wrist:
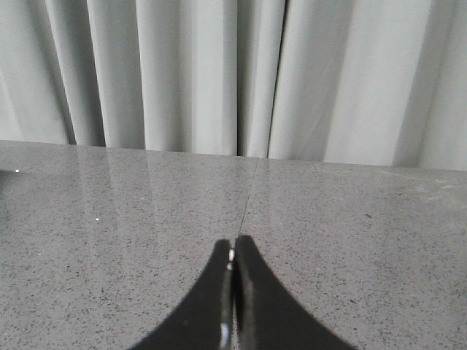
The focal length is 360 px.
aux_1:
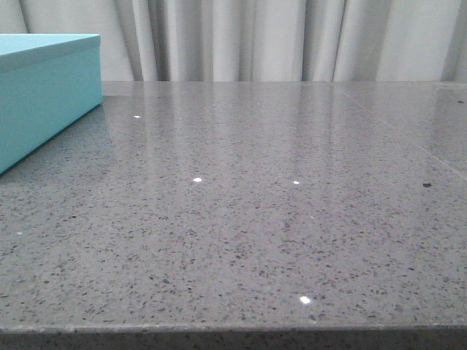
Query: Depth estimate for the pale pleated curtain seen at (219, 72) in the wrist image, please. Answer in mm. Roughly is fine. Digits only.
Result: 629
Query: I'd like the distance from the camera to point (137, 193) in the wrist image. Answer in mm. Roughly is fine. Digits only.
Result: 546
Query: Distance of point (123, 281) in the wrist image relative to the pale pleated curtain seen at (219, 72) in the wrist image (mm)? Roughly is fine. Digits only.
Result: 393
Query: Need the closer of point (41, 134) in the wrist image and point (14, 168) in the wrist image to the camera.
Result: point (14, 168) in the wrist image
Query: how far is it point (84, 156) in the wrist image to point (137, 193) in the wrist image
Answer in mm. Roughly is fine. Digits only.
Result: 202
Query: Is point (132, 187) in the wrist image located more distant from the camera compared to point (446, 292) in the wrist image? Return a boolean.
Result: true
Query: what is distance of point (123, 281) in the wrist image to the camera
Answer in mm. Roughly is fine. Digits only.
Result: 370
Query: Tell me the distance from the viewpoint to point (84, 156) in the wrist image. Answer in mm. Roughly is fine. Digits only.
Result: 684
